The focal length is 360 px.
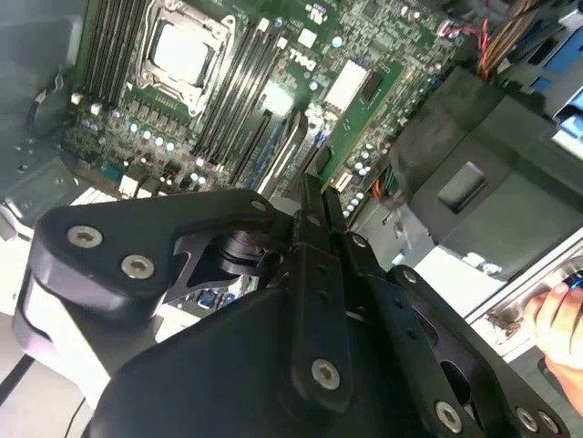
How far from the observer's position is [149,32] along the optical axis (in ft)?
1.071

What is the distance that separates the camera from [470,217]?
238mm

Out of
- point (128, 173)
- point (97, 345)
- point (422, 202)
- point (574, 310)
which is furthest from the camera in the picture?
point (574, 310)

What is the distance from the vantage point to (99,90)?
36.1 centimetres

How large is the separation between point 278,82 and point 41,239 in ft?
1.012

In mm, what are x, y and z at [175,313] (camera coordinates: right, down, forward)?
(-99, 84, 310)

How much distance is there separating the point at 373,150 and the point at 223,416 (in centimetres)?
34.7

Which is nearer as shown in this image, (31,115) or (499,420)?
(499,420)

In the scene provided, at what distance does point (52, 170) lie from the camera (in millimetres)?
343

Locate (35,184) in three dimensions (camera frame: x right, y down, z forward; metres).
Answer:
(-0.230, -0.028, 0.321)

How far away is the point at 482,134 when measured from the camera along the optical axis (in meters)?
0.234

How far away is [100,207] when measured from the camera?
0.273ft

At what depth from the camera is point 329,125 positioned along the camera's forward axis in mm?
364

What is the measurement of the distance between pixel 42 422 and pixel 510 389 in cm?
205.0

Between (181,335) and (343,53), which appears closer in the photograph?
(181,335)

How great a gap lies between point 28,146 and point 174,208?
0.331 metres

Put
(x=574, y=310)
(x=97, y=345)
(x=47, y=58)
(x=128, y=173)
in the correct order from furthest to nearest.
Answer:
(x=574, y=310), (x=128, y=173), (x=47, y=58), (x=97, y=345)

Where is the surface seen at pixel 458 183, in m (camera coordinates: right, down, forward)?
(0.116, -0.022, 0.246)

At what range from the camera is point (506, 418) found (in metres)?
0.080

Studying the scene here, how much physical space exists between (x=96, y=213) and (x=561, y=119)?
251 mm

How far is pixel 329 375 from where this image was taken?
2.65 inches

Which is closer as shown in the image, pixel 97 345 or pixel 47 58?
pixel 97 345

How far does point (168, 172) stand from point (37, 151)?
0.123 metres
